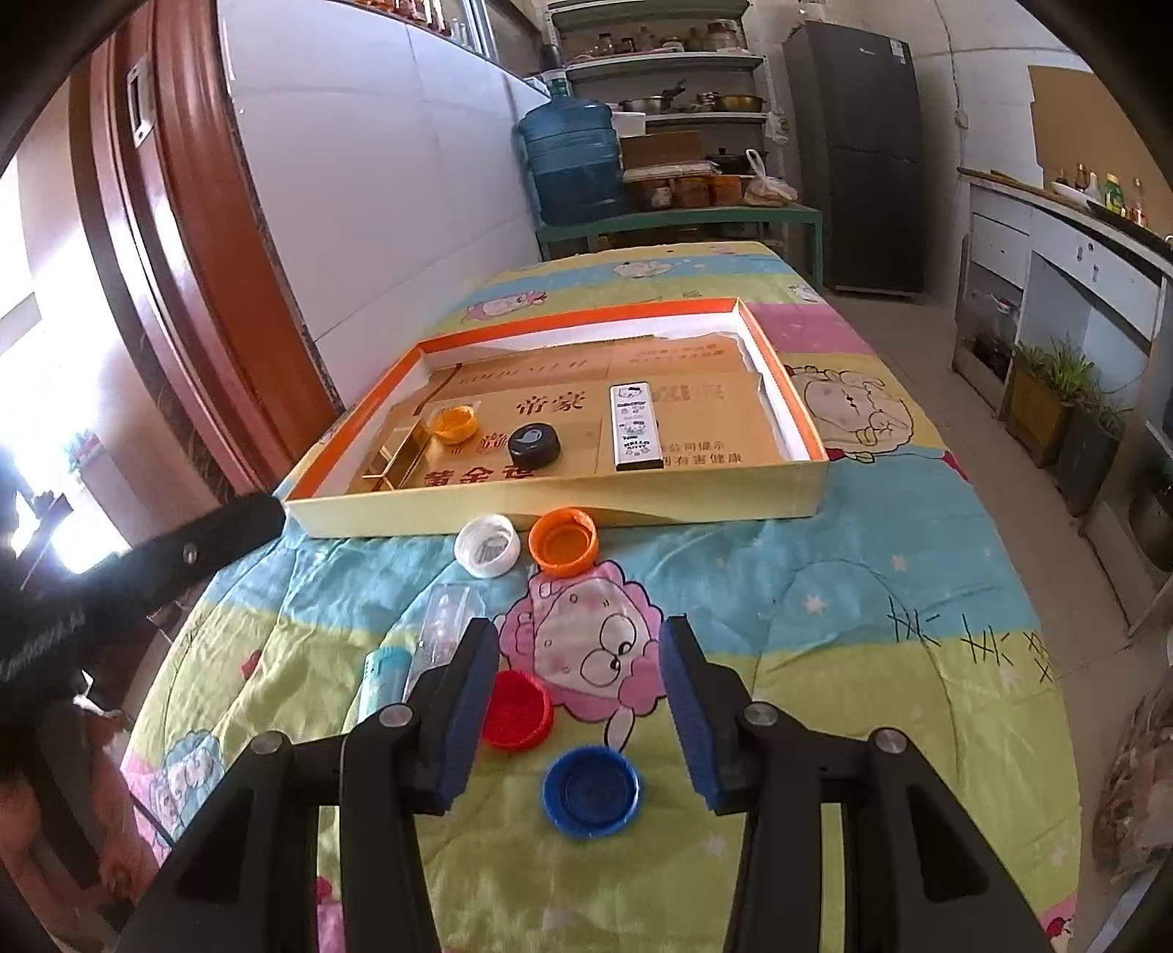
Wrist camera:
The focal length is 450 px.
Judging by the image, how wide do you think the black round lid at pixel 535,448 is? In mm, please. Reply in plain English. To fit around the black round lid at pixel 535,448, the fingers should spread 29 mm.
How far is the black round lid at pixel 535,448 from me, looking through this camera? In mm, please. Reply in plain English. As far as I can tell, the black round lid at pixel 535,448 is 255 mm from the camera.
